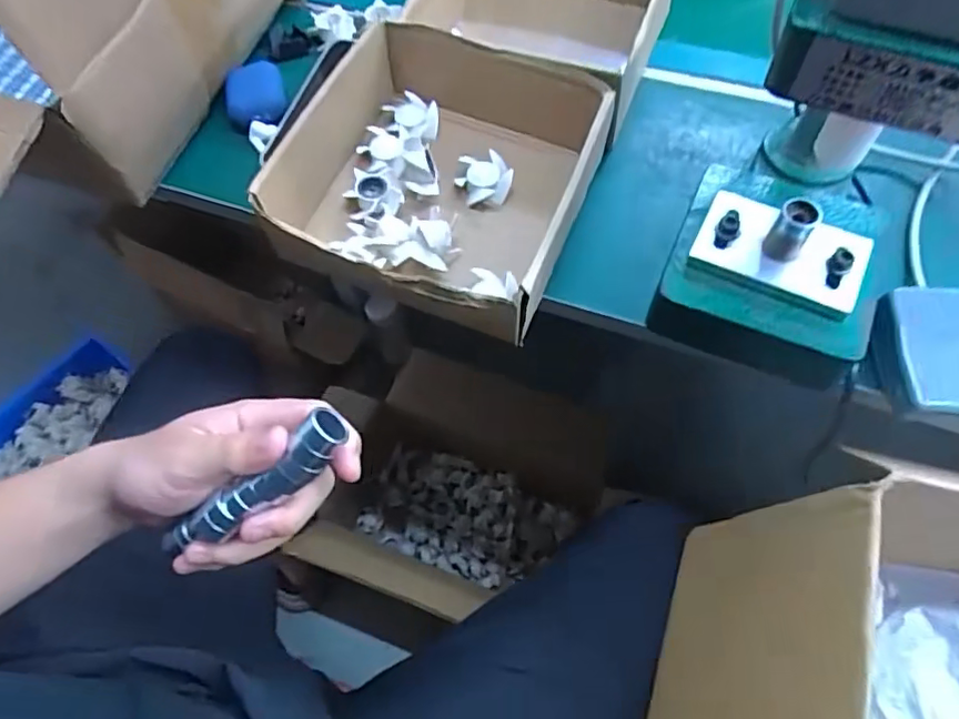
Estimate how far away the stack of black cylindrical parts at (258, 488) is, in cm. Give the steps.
Opposite edges: (174, 557), (342, 417)
Physical size ≈ 11.3 cm
Size in the image = √((342 - 174)² + (557 - 417)²) = 219 px
Focal length ≈ 640 px
Distance from the camera = focal length × physical size / size in the image = 640 × 11.3 / 219 = 33.0 cm
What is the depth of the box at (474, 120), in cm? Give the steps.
Opposite edges: (295, 120), (574, 222)
Physical size ≈ 21.3 cm
Size in the image = √((574 - 295)² + (222 - 120)²) = 297 px
Distance from the camera = focal length × physical size / size in the image = 640 × 21.3 / 297 = 45.9 cm
